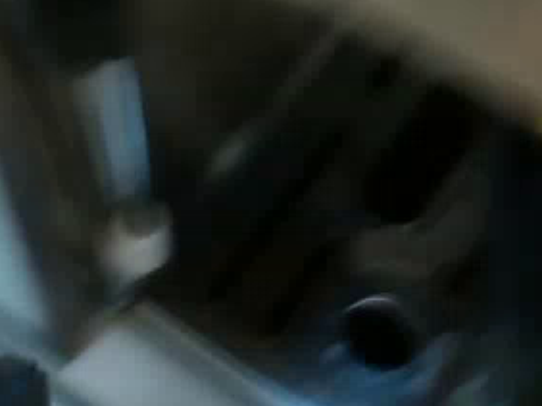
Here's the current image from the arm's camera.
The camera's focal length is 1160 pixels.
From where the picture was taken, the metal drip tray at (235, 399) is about 27cm away.
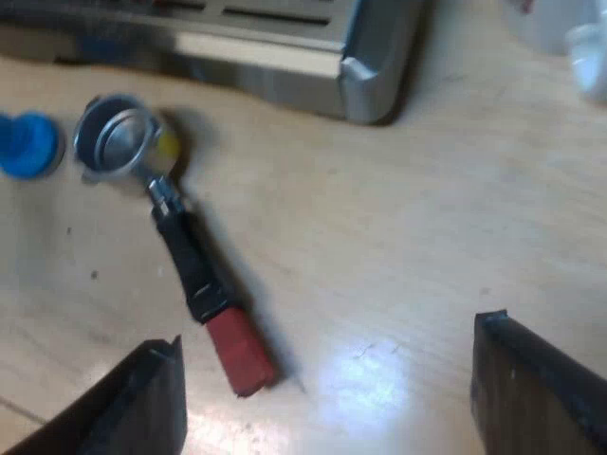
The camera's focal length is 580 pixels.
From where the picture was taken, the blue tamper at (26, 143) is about 40cm away.
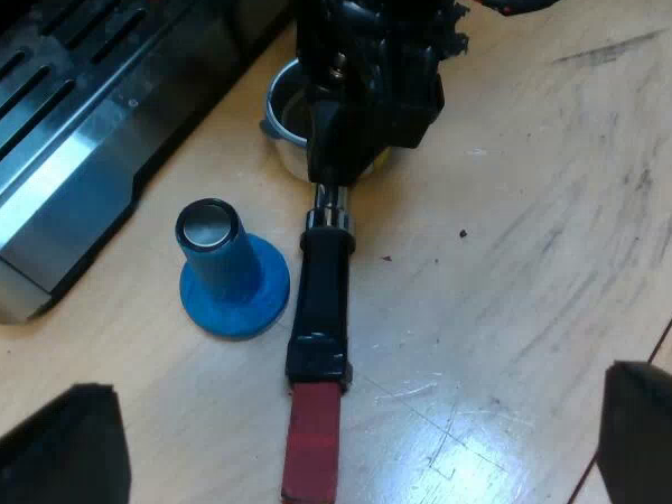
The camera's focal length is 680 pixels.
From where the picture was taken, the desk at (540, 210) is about 33cm away.
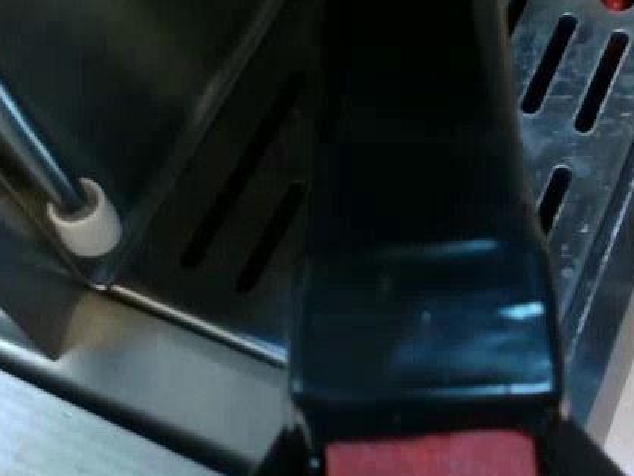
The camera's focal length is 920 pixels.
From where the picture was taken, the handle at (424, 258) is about 9cm away.
